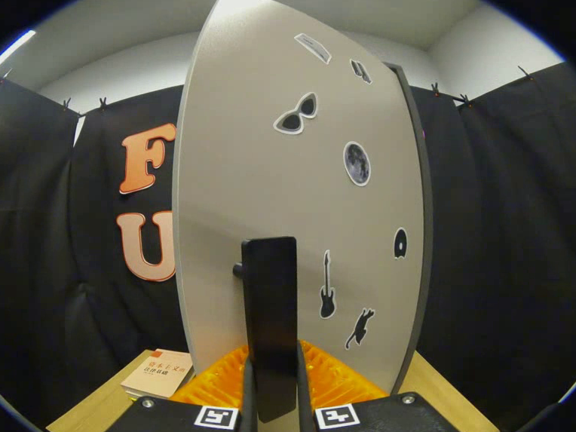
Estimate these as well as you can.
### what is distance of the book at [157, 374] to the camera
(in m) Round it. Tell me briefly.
0.46m.

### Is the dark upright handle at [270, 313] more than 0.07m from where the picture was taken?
Yep.

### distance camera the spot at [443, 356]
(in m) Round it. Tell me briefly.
0.85m from the camera.

